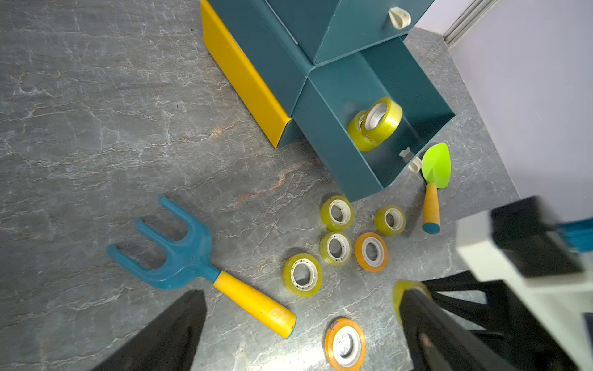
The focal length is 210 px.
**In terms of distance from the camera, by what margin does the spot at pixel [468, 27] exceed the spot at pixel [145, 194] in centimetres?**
41 cm

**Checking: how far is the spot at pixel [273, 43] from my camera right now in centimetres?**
21 cm

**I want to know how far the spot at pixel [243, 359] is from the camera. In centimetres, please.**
23 cm

